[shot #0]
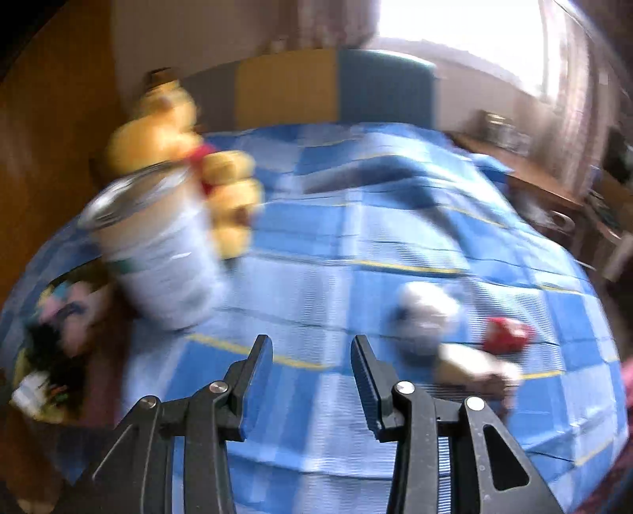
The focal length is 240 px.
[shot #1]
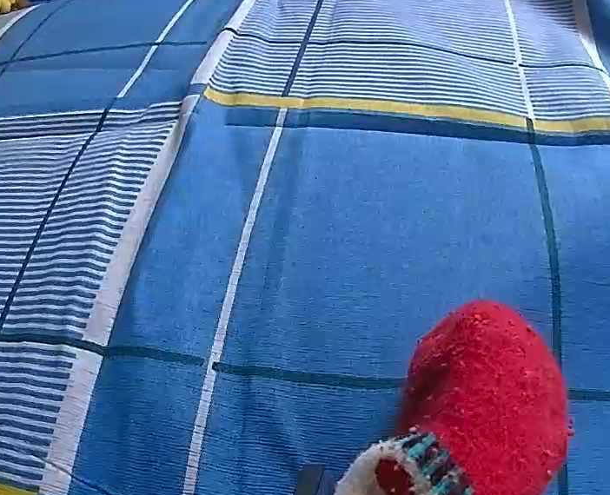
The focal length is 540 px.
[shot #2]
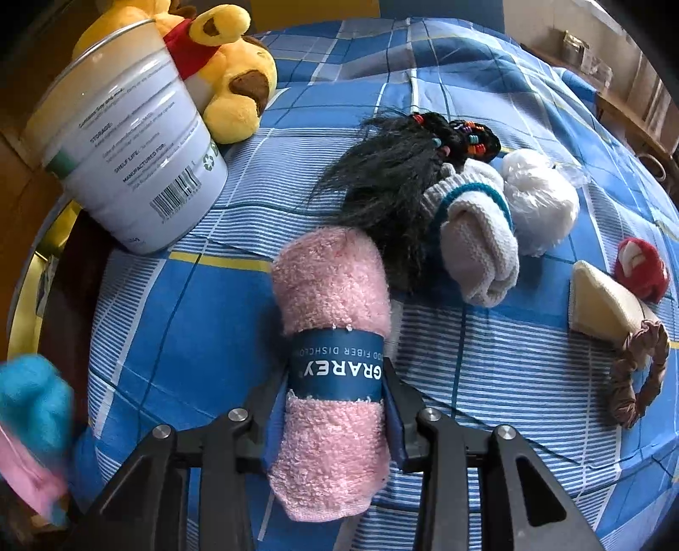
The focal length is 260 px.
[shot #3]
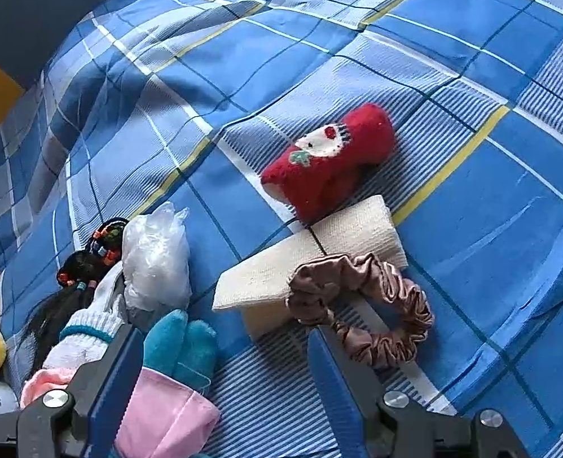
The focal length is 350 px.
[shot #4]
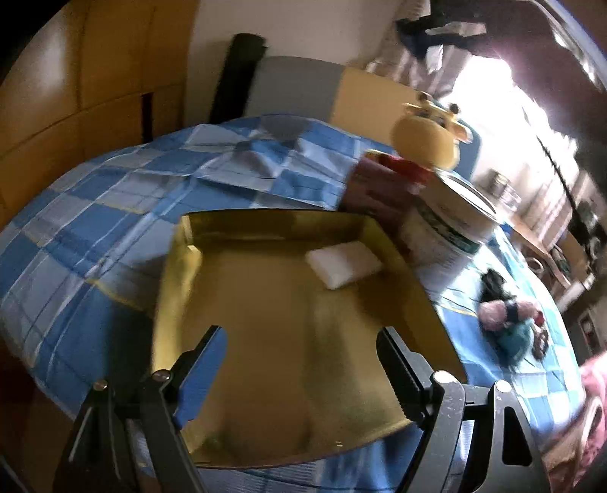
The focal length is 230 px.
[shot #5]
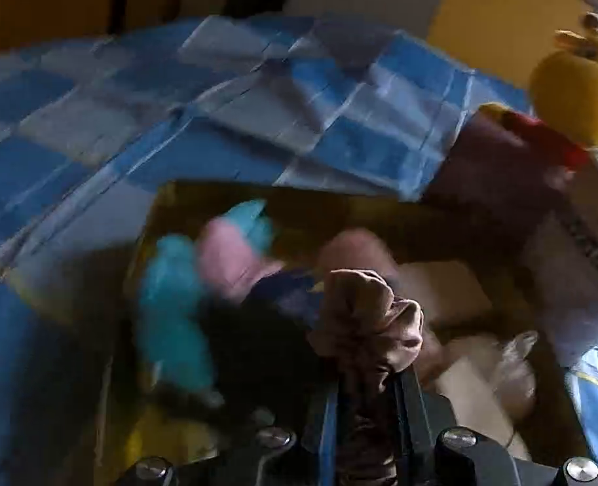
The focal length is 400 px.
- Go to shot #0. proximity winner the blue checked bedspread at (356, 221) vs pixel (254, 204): Pixel (254, 204)
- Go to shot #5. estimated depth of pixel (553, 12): 73.2 centimeters
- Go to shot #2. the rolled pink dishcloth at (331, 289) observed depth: 10.0 centimeters
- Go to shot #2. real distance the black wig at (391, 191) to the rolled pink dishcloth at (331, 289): 5.5 centimeters
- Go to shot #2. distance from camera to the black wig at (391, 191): 11.3 centimeters
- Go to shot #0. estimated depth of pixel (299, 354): 24.2 centimeters
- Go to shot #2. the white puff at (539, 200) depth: 10.6 centimeters
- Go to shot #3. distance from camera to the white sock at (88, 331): 17.9 centimeters
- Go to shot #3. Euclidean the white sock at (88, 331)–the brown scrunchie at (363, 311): 16.0 centimeters
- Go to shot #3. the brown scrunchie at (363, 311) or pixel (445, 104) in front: The brown scrunchie at (363, 311)
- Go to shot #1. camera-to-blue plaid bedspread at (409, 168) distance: 17.6 centimeters
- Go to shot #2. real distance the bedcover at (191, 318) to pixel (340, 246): 10.5 centimeters
